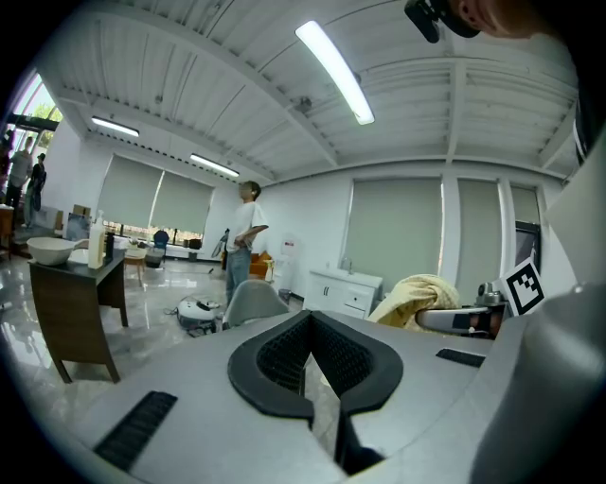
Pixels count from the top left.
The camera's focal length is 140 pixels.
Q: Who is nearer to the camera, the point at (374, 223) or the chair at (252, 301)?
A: The chair at (252, 301)
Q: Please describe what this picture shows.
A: A wide-angle view from behind a dark gripper shows a bright room with a standing person, a desk holding a bowl, a white cabinet and windows with lowered blinds.
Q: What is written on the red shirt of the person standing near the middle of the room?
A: The shirt worn by that person is white, not red.
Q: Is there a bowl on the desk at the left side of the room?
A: Yes, there is.
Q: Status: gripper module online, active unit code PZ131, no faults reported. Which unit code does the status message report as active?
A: PZ131
